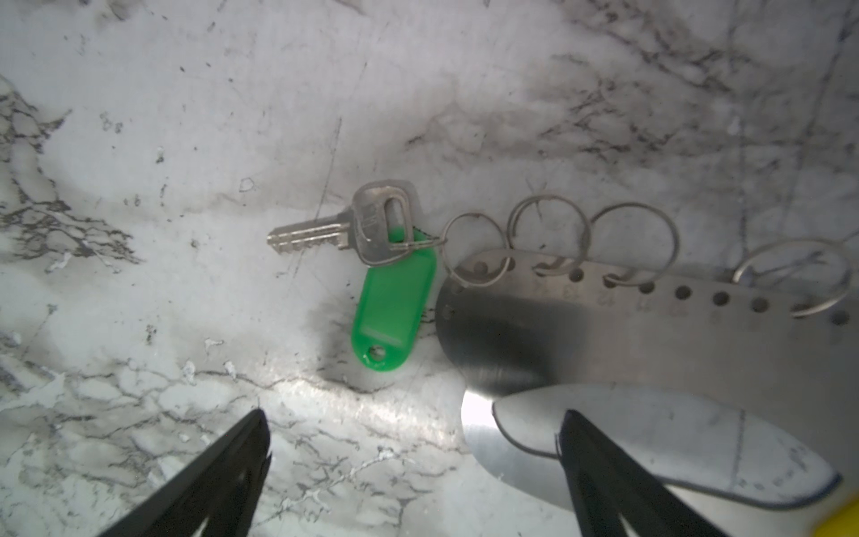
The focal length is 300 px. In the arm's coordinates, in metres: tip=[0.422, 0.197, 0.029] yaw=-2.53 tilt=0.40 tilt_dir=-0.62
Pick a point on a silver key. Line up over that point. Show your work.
Silver key: pixel (356, 230)
Going straight down, the gripper lands at: (419, 401)
Error right in the picture ≈ -0.022 m
Error up in the picture ≈ 0.058 m
Picture right, in the arm's axes = (cos(yaw), sin(yaw)) = (cos(-2.53), sin(-2.53)) = (-0.819, -0.574)
Picture up, in the arm's axes = (-sin(yaw), cos(yaw)) = (0.574, -0.819)
Move = error right × picture right + error up × picture up = -0.022 × (-0.819, -0.574) + 0.058 × (0.574, -0.819) = (0.051, -0.035) m
Goal = tip + move = (0.422, 0.197) + (0.051, -0.035) = (0.473, 0.162) m
Length of the move = √(0.051² + (-0.035)²) = 0.062 m
Lined up before moving (within 0.02 m)? 0.062 ≥ 0.02, so no
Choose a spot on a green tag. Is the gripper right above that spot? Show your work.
Green tag: pixel (395, 293)
Going straight down, the gripper lands at: (419, 401)
Error right in the picture ≈ -0.008 m
Error up in the picture ≈ 0.037 m
Picture right, in the arm's axes = (cos(yaw), sin(yaw)) = (cos(-2.53), sin(-2.53)) = (-0.819, -0.574)
Picture up, in the arm's axes = (-sin(yaw), cos(yaw)) = (0.574, -0.819)
Move = error right × picture right + error up × picture up = -0.008 × (-0.819, -0.574) + 0.037 × (0.574, -0.819) = (0.028, -0.026) m
Goal = tip + move = (0.422, 0.197) + (0.028, -0.026) = (0.450, 0.171) m
Length of the move = √(0.028² + (-0.026)²) = 0.038 m
Lined up (within 0.02 m)? 0.038 ≥ 0.02, so no
